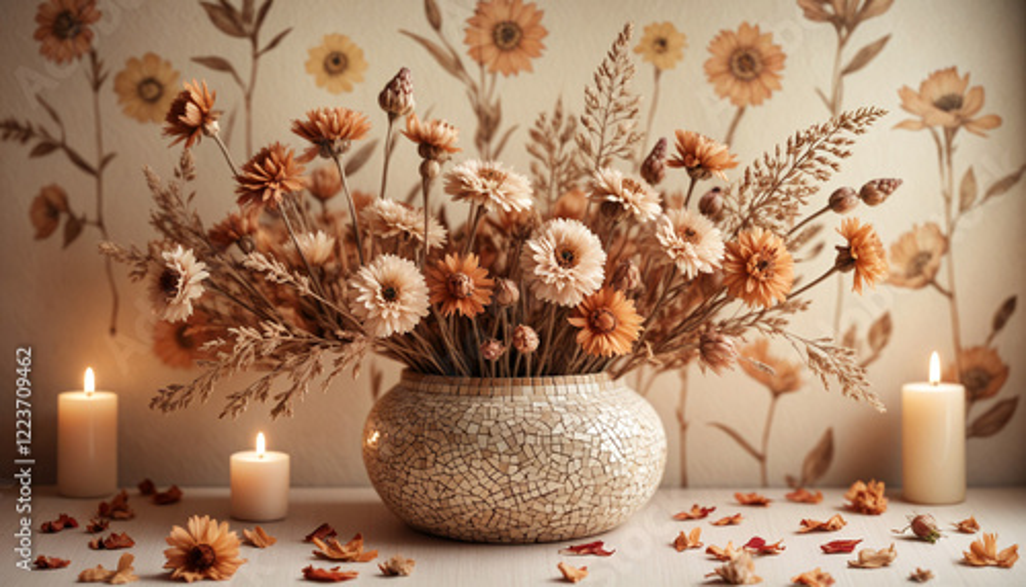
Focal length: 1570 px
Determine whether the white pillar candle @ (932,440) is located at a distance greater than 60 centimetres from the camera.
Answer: Yes.
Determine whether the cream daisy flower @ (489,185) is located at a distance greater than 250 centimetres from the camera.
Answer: No.
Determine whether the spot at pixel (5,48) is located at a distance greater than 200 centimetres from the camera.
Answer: No.
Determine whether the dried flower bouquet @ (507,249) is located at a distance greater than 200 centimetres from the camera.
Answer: No.
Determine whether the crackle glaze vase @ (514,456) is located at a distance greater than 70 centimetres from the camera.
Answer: Yes.
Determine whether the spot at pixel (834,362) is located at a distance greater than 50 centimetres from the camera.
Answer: Yes.
